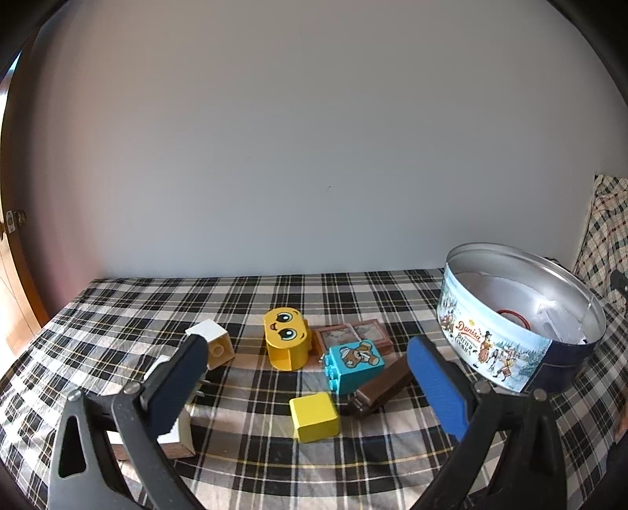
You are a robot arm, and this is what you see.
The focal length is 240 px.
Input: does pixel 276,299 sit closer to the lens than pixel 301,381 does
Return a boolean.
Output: False
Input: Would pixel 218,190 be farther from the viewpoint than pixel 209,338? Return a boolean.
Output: True
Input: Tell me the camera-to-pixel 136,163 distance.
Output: It's 28.8 centimeters away.
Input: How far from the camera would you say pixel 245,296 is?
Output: I'd estimate 31.3 centimeters.
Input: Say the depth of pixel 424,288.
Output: Around 31.4 centimeters.
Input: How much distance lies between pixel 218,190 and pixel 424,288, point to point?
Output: Roughly 32.6 centimeters.
